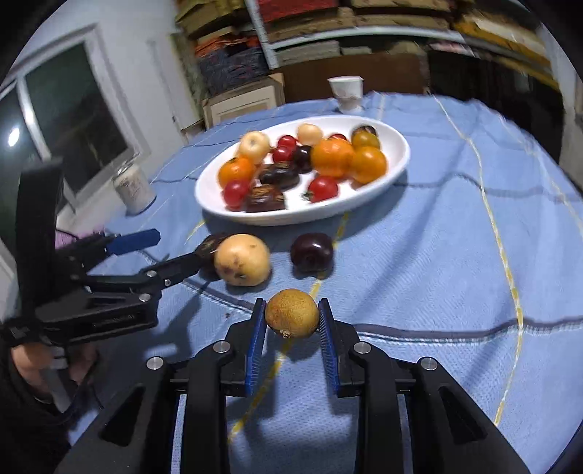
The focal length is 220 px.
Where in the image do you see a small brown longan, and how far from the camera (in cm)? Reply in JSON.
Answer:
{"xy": [292, 317], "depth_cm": 10.3}

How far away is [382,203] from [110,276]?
234mm

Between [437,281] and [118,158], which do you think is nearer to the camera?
[437,281]

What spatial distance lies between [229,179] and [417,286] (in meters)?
0.214

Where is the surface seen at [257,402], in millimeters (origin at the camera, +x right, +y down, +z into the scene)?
(-22, 93, 111)

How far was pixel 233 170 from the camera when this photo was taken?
0.773 feet

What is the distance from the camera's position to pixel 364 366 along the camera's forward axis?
0.068 m

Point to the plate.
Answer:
(357, 204)

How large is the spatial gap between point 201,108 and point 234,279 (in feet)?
5.813

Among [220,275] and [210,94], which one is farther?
[210,94]

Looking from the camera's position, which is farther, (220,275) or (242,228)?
(242,228)

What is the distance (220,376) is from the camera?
0.210 ft

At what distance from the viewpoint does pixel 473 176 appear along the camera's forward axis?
0.178 metres

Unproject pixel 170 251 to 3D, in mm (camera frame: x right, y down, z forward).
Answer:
(-144, 3, 237)

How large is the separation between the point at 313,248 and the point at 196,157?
0.450m

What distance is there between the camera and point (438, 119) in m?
0.330

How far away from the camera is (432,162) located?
0.750 feet

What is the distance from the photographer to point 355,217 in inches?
7.80

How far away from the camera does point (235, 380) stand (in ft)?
0.204
